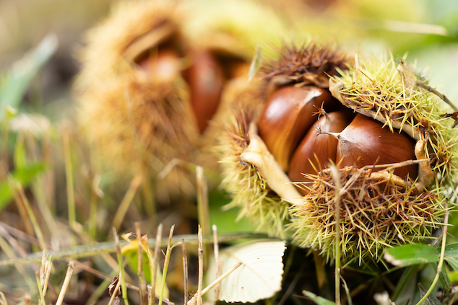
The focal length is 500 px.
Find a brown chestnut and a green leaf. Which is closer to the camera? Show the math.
Brown chestnut: pixel (290, 118), depth: about 15.5 cm
Green leaf: pixel (22, 76), depth: about 22.5 cm
Comparison: 15.5 < 22.5
Closer to the camera: brown chestnut
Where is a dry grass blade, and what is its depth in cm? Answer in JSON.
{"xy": [110, 246], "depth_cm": 15.7}
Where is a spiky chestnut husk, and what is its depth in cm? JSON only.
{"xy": [382, 106], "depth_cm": 14.1}
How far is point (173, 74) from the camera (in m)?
0.214
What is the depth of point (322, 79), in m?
0.161
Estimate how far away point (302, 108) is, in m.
0.155
